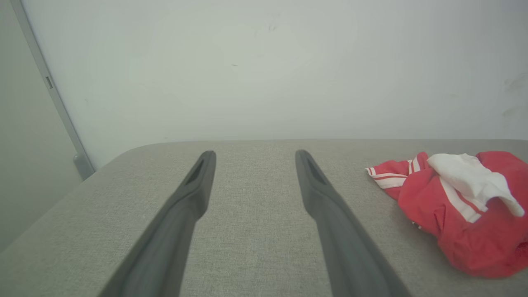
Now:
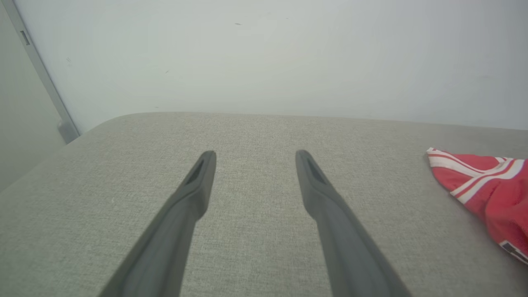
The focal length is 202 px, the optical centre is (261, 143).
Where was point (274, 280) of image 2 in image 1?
[275, 265]
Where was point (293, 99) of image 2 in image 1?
[286, 124]
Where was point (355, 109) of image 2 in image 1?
[342, 130]
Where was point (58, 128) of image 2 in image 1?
[74, 160]
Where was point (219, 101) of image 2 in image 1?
[221, 129]
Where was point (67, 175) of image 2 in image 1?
[100, 199]
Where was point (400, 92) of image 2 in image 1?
[379, 113]
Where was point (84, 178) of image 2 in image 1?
[116, 201]
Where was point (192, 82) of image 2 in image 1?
[197, 115]
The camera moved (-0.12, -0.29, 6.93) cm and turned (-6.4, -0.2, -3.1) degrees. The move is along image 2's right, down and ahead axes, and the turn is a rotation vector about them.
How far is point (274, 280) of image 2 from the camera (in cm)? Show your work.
Same point in image 1: (275, 265)
Lens distortion: small
Without the rotation = (275, 265) rotated by (6.4, 0.2, 3.1) degrees = (269, 237)
Shift in y = 237 − 280 = -43 px
Pixels from centre = 237 − 143 = 94 px
Depth = (focal length × move down − pixels from centre × move ahead) / shift = (202 × (-0.29) − 94 × 6.93) / (-43) = (-58.58 − 651.42) / (-43) = -710 / (-43) = 16.5 cm
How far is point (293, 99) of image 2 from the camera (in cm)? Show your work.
Same point in image 1: (286, 124)
Lens distortion: small
Without the rotation = (286, 124) rotated by (6.4, 0.2, 3.1) degrees = (289, 102)
Shift in x = 289 − 293 = -4 px, too small to triangulate
Depth by eye ≈ 58.0 cm
